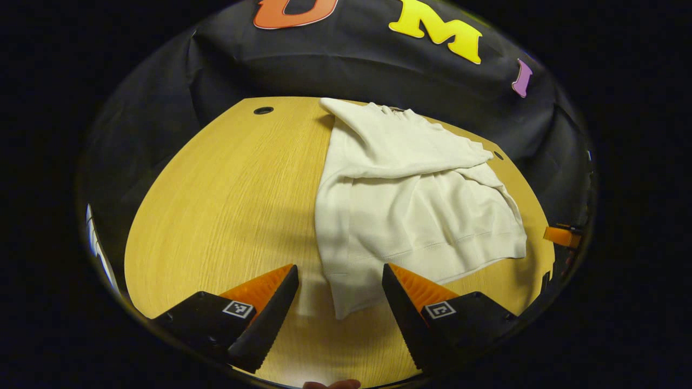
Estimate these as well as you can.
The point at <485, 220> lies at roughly 19.4 cm from the camera.
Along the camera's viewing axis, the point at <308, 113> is 36.4 cm out.
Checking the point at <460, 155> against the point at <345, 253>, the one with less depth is the point at <345, 253>.
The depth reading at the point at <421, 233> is 18.0 cm.
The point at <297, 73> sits 38.3 cm from the camera.
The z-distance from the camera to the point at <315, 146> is 27.3 cm.
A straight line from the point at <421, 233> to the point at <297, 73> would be 57.2 cm long.
